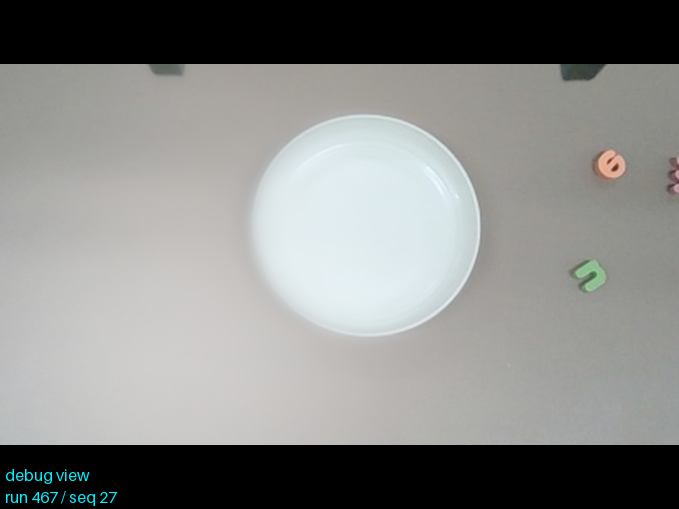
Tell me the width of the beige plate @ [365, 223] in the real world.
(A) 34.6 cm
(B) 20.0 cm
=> B
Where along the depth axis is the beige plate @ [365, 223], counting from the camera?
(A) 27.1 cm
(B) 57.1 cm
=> B
